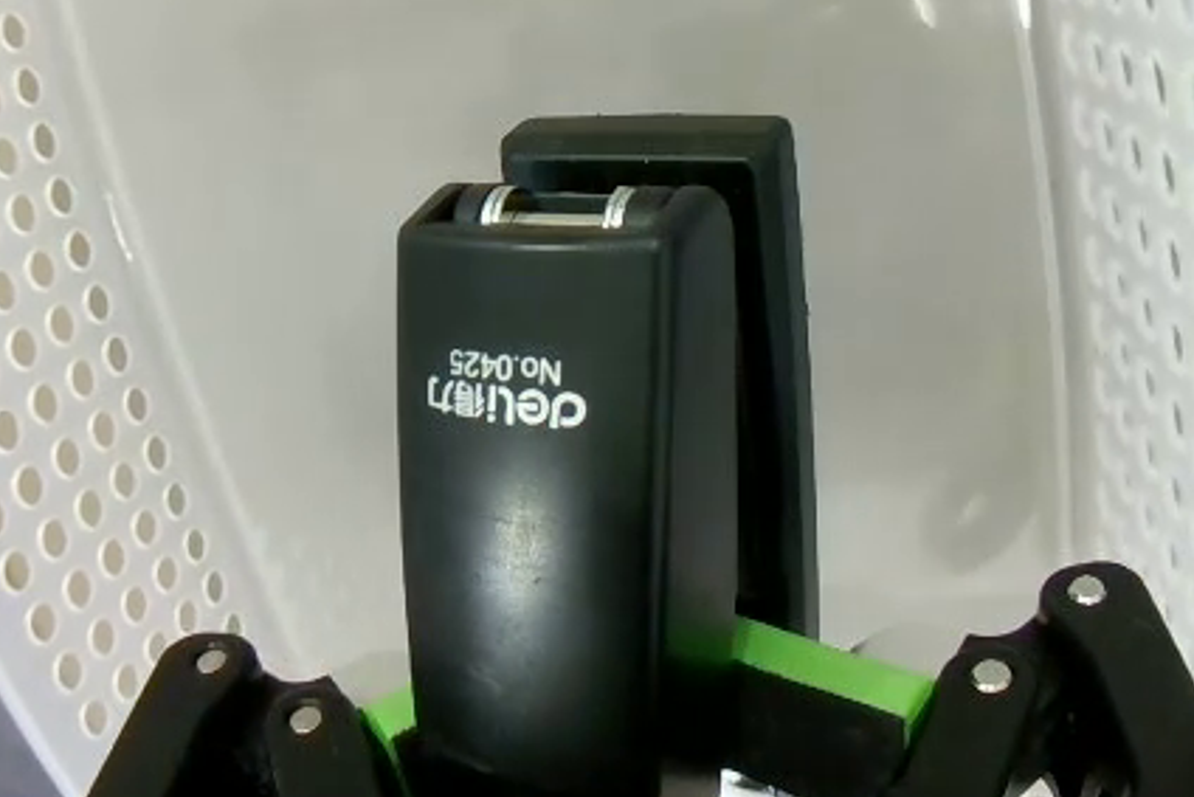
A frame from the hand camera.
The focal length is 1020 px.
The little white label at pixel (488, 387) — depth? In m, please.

0.090 m.

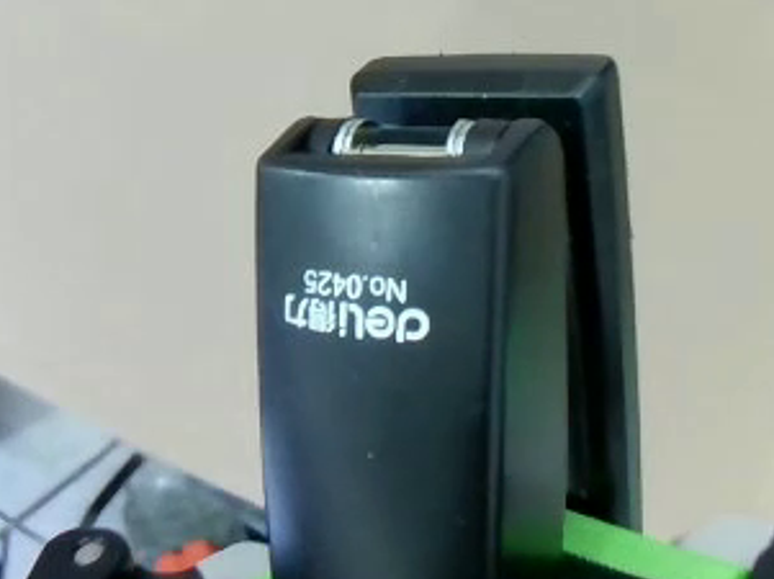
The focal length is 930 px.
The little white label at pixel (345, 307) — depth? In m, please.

0.090 m.

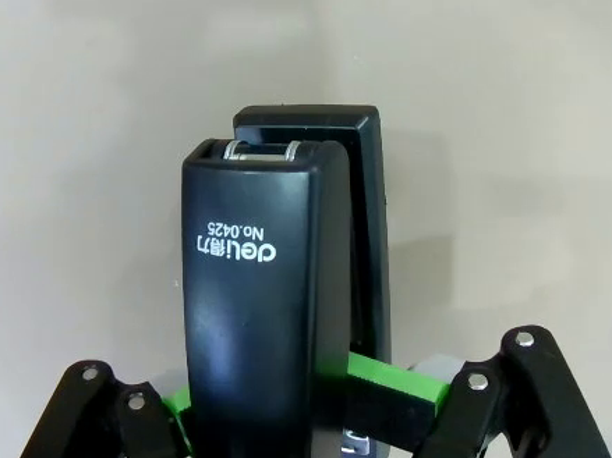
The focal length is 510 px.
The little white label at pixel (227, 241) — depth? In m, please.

0.090 m.

